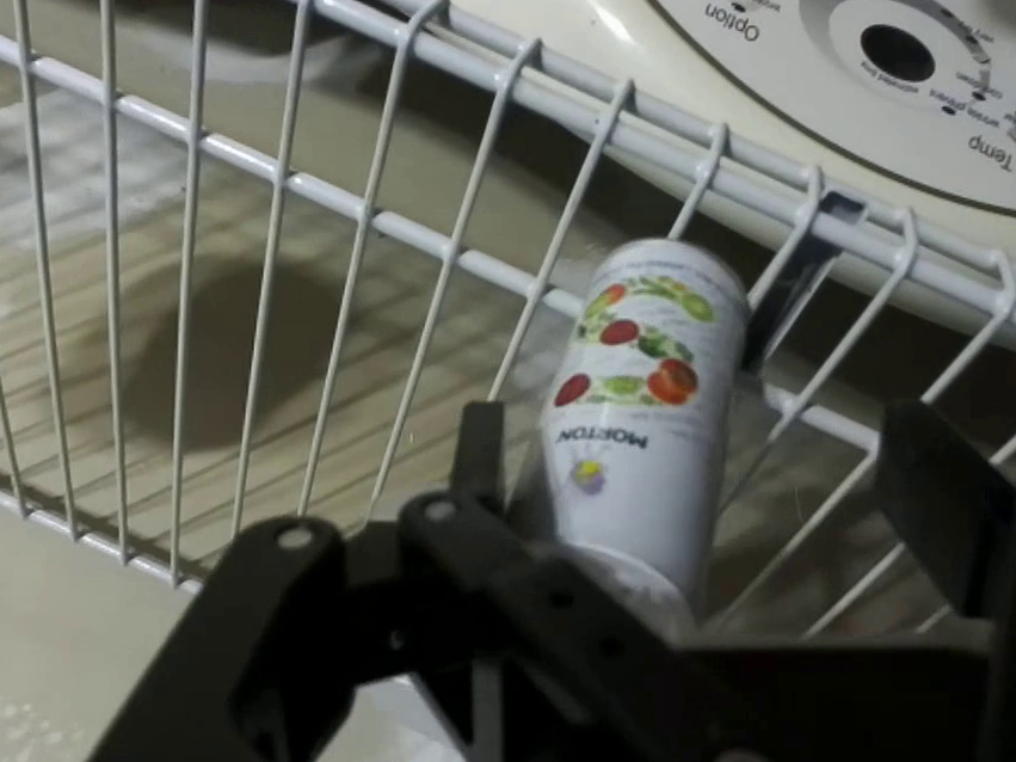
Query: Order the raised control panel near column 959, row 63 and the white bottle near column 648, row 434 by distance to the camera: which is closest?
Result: The white bottle is the nearer one.
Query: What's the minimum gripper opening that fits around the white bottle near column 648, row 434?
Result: About 3.8cm across.
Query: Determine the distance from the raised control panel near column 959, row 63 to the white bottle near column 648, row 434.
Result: They're about 29.2cm apart.
